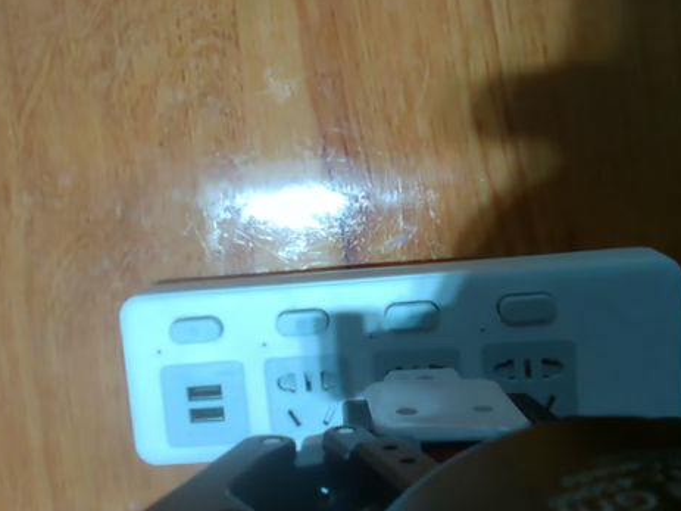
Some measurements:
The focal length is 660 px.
### How far does pixel (5,218) lie from the point of view of this shot?
A. 0.030 m B. 0.136 m C. 0.063 m D. 0.291 m
D.

### In this picture, how far from the camera is pixel (186,442)?
A. 0.265 m B. 0.418 m
A.

### the depth at pixel (162,75)?
A. 0.164 m B. 0.097 m C. 0.279 m D. 0.057 m
C.

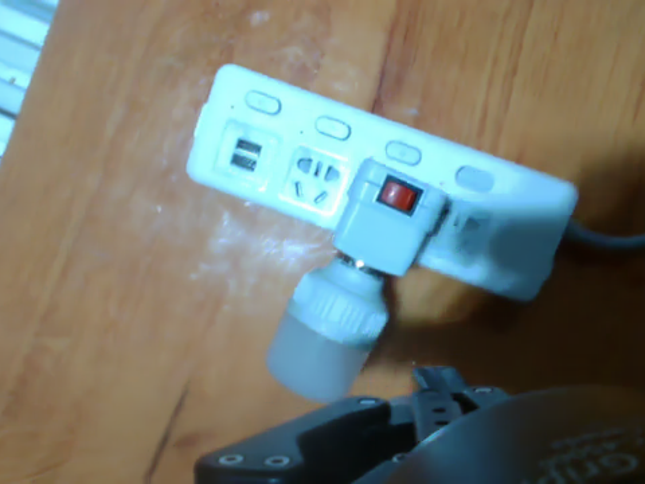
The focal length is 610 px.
### How far does the bulb at (325,330) lie from the point of view of this shot?
A. 0.183 m B. 0.679 m C. 0.439 m D. 0.284 m
D.

### In this picture, how far from the camera is the strip at (282,135)?
A. 0.115 m B. 0.595 m C. 0.344 m D. 0.199 m
C.

### the depth at pixel (495,375)?
A. 1.185 m B. 0.667 m C. 0.375 m
C.

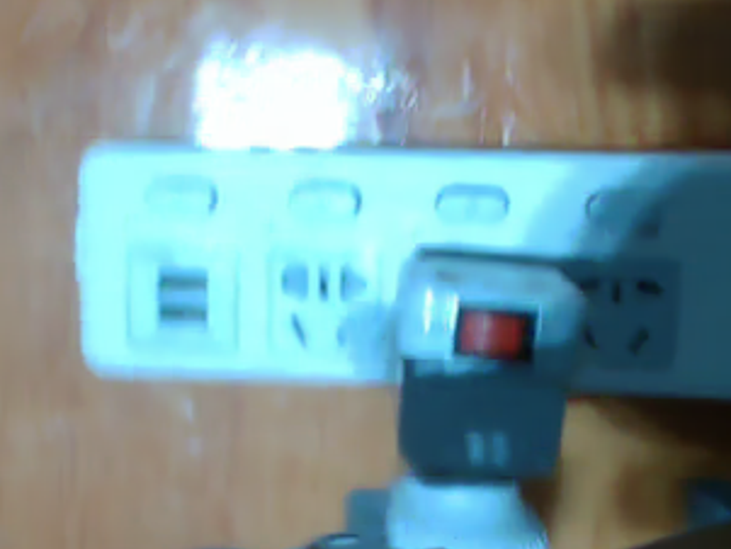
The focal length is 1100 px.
### How far does the strip at (280,265) lie from the point of view of this shot?
A. 0.560 m B. 0.317 m C. 0.989 m
B.

### In this picture, how far from the camera is the red rocker switch at (496,331)?
A. 0.503 m B. 1.015 m C. 0.249 m D. 0.124 m
C.

### the depth at pixel (52,421)?
A. 0.362 m B. 0.176 m C. 1.535 m D. 0.746 m
A.

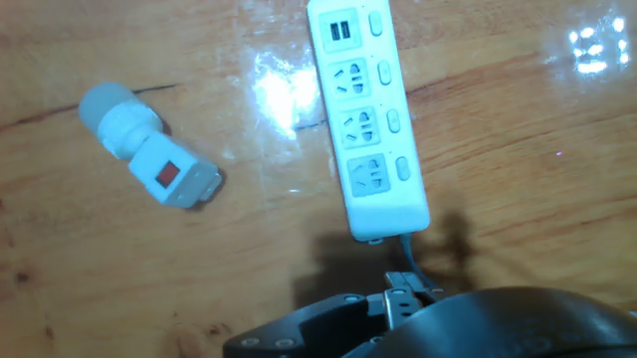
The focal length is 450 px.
### How far does the strip at (362,118) lie from the point of view of this shot?
A. 0.231 m B. 0.137 m C. 0.391 m
C.

### In this picture, how far from the camera is pixel (226,91)?
A. 1.324 m B. 0.413 m C. 0.739 m D. 0.231 m
B.

### the depth at pixel (249,312)?
A. 0.424 m B. 0.242 m C. 0.138 m
A.

